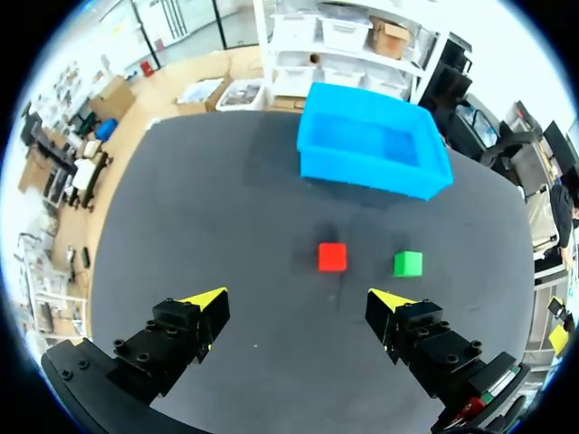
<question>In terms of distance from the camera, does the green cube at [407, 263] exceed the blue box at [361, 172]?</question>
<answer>nope</answer>
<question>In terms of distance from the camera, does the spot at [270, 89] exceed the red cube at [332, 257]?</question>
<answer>yep</answer>
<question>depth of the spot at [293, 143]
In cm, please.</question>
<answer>about 30.5 cm</answer>
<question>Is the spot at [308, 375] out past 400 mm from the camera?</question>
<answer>nope</answer>
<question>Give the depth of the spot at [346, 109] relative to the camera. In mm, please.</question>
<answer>about 305 mm</answer>
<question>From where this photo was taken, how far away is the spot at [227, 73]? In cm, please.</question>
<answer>about 114.4 cm</answer>
